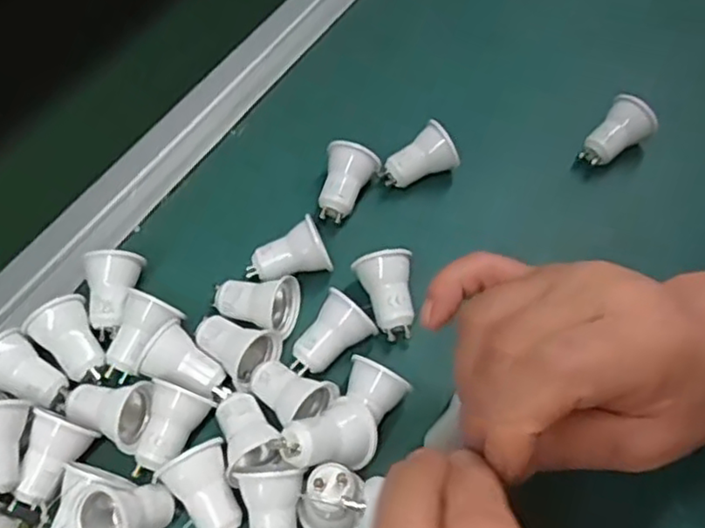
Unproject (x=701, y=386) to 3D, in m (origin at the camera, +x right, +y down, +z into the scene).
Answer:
(0.118, 0.041, 0.222)

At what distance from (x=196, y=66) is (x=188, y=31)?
0.177 ft

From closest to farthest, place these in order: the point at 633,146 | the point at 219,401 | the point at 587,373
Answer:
1. the point at 587,373
2. the point at 219,401
3. the point at 633,146

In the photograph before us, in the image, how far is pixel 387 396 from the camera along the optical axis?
31.8cm

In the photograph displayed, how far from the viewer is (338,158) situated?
0.396 m

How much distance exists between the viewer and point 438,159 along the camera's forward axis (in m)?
0.403

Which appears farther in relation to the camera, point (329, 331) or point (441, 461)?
point (329, 331)

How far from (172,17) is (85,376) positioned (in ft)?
2.256

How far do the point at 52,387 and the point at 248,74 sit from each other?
0.841ft

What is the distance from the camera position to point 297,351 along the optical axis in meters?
0.339

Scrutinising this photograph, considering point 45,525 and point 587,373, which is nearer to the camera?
point 587,373

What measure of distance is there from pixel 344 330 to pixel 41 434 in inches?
5.95

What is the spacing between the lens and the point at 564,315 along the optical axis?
0.224m

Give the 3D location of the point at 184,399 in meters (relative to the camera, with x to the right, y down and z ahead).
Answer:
(-0.080, 0.064, 0.313)

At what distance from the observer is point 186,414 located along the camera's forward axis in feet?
1.032

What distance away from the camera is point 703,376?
222mm

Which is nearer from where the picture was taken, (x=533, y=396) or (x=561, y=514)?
(x=533, y=396)

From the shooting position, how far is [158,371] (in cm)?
33.4

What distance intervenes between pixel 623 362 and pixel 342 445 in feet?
0.470

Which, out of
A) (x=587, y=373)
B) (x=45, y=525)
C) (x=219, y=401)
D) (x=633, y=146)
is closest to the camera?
(x=587, y=373)

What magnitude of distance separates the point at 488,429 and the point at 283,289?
172mm

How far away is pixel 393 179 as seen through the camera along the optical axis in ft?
1.339

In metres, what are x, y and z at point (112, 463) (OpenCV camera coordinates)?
(-0.118, 0.098, 0.325)
